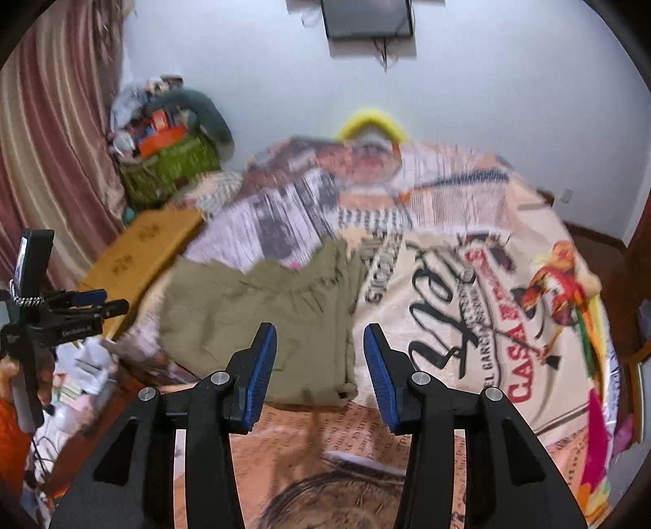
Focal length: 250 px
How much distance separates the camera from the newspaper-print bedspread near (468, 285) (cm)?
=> 27.3 centimetres
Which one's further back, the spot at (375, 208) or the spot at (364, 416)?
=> The spot at (375, 208)
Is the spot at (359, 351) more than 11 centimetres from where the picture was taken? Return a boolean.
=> True
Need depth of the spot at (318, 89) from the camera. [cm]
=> 105.8 centimetres
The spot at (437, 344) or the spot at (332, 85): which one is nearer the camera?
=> The spot at (437, 344)
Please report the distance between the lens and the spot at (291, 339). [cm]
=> 24.6 centimetres
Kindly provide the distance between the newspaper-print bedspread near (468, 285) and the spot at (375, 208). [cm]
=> 25.4 centimetres
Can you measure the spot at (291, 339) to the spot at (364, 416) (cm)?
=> 10.7 centimetres
